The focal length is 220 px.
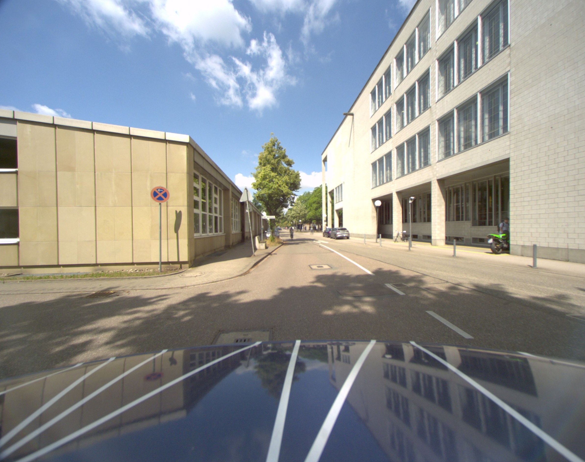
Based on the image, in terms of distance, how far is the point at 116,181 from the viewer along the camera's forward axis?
26.9 ft

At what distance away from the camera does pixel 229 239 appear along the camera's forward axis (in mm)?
16124

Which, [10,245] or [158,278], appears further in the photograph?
[10,245]

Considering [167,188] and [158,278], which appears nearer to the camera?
[158,278]

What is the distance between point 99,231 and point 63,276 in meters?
2.06

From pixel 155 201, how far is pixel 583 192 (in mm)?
15400

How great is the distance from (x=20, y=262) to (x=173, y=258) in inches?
201

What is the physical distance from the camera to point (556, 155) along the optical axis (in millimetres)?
8554

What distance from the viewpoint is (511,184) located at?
1023 centimetres

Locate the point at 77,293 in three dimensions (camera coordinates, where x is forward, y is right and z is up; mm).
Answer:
(6257, -5849, -1713)

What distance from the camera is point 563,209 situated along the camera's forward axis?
8371 millimetres

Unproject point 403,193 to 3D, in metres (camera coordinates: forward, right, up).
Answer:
(22.74, 11.58, 3.85)

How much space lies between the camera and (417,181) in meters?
17.3

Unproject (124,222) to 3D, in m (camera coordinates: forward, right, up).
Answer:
(8.26, -6.09, 0.31)

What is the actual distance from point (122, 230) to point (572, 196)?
16.8 meters

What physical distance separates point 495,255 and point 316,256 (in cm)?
857

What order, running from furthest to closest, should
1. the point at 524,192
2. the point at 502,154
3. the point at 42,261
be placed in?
the point at 502,154 → the point at 524,192 → the point at 42,261

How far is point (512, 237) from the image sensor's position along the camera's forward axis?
10.3 meters

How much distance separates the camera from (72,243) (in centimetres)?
816

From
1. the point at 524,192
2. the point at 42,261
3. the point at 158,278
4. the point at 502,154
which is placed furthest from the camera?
the point at 502,154

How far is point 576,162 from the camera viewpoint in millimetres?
7959

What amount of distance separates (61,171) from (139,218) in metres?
3.04

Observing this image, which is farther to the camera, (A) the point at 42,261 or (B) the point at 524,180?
(B) the point at 524,180
